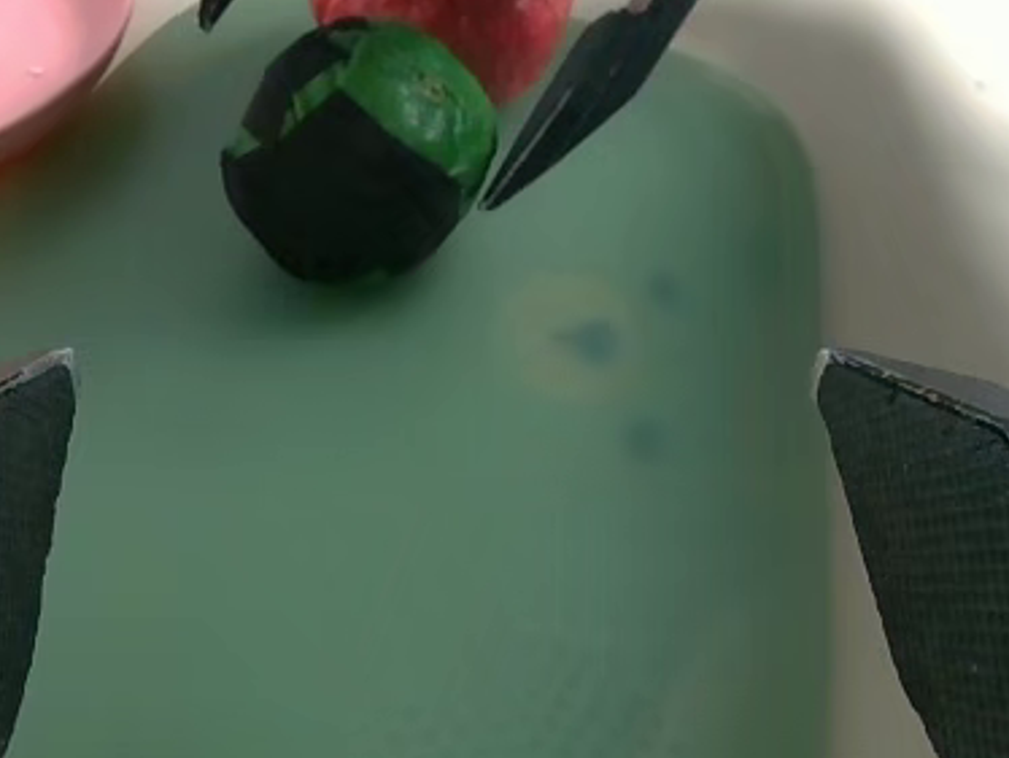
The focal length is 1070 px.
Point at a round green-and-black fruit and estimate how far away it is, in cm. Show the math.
Position in the image: (360, 157)
Endpoints: (263, 246), (451, 57)
Size in the image = sqrt((451 - 263)^2 + (246 - 57)^2) = 267 px
Real size ≈ 5.9 cm
Distance = focal length * real size / size in the image = 1070 * 5.9 / 267 = 23.6 cm
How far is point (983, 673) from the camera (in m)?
0.076
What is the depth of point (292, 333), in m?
0.247
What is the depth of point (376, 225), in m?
0.231
